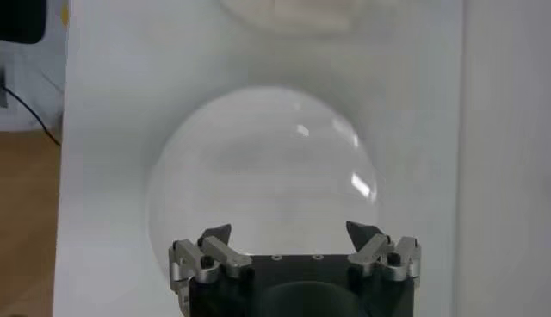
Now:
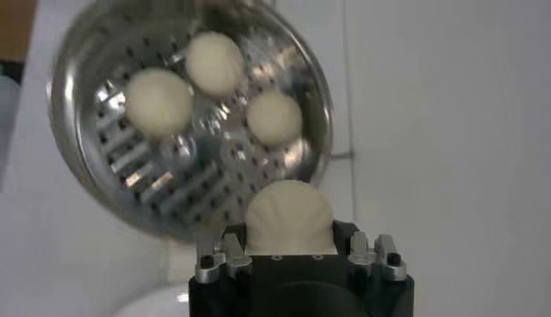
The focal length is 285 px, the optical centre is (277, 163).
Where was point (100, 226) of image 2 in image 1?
[181, 17]
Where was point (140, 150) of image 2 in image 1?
out of view
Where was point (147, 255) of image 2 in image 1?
[234, 59]
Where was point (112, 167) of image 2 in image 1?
out of view
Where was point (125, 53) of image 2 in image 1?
out of view
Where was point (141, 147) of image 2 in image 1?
out of view
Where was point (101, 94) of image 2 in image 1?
out of view
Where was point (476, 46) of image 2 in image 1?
out of view
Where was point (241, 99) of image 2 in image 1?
out of view
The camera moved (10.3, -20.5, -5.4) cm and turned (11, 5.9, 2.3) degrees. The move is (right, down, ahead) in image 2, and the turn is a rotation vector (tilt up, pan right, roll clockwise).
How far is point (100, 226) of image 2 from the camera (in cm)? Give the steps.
In image 1: (181, 17)
Lens distortion: small
Corrected for the turn = (181, 17) rotated by (-11, -5.9, -2.3) degrees = (151, 81)
Shift in y = 81 - 226 = -145 px
Pixels from centre = 81 - 163 = -82 px
Depth = (focal length * move down - pixels from centre * move ahead) / shift = (285 * (-20.5) - (-82) * (-5.4)) / (-145) = (-5842.5 - 442.8) / (-145) = -6285.3 / (-145) = 43.3 cm
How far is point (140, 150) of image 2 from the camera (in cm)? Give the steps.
In image 1: out of view, so can't triangulate
Depth by eye: about 33.5 cm
